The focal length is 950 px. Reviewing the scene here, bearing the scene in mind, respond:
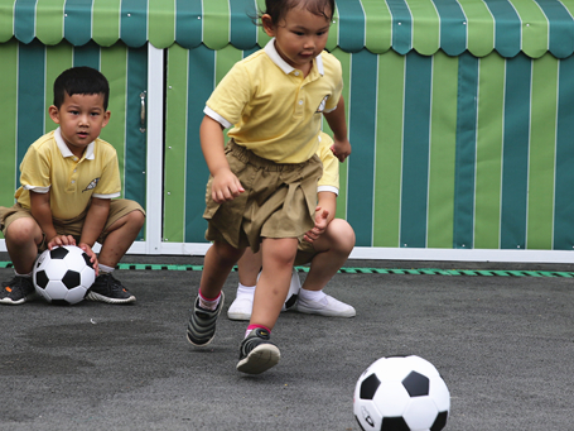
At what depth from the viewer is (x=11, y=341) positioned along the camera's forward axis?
3.73 meters

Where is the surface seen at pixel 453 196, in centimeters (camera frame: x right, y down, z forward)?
(113, -13, 651)

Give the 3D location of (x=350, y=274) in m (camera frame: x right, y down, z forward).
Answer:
(0.40, 0.37, 6.05)

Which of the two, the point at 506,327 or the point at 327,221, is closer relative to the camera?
the point at 327,221

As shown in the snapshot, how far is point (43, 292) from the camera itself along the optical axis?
4.57 metres

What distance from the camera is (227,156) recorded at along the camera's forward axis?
3.57m

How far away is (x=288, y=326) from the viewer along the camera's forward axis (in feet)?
14.0

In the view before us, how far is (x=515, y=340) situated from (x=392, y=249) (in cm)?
243

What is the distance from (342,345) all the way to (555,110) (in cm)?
332

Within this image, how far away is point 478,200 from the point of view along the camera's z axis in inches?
257

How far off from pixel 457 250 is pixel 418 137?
82cm

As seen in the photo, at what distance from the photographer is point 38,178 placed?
4583 millimetres

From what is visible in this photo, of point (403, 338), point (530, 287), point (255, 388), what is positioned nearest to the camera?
point (255, 388)

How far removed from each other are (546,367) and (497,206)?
9.96ft

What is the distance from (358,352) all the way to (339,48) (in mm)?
3026

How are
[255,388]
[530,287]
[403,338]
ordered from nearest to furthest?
[255,388] → [403,338] → [530,287]

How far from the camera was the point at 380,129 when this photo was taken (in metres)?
6.42

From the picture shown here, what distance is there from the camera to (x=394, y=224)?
6484 mm

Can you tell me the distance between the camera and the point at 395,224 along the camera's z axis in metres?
6.48

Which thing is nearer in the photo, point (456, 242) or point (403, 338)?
point (403, 338)

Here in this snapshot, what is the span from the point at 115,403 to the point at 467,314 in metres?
2.32

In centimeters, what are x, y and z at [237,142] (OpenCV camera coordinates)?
(-18, -27, 354)

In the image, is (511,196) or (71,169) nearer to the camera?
(71,169)
